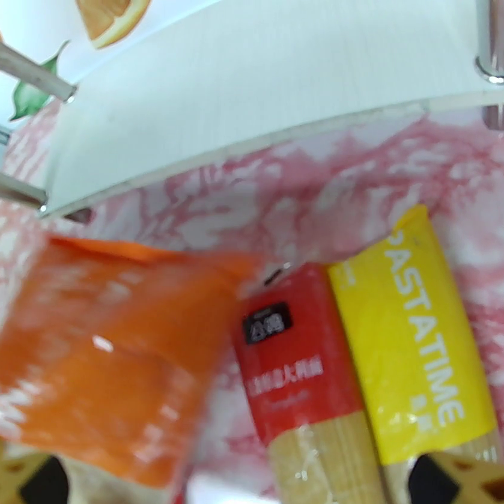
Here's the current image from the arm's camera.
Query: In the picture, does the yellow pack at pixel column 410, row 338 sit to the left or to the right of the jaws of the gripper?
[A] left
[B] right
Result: B
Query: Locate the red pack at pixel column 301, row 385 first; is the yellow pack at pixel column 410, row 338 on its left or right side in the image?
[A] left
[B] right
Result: B
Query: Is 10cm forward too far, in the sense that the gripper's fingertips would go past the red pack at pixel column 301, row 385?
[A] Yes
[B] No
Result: B
